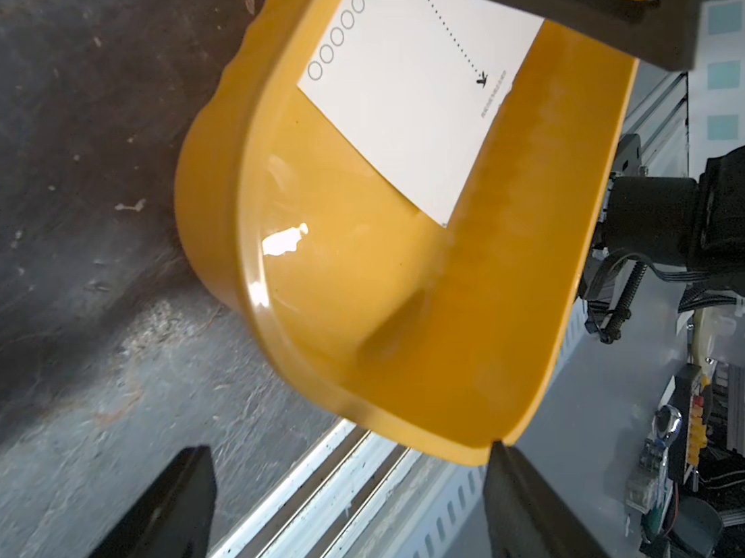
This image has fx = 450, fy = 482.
The along-axis distance from the fingertips to the yellow tray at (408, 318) works out to 102 mm.
The sideways correction needed to align the end effector with the yellow tray is 29 mm right.
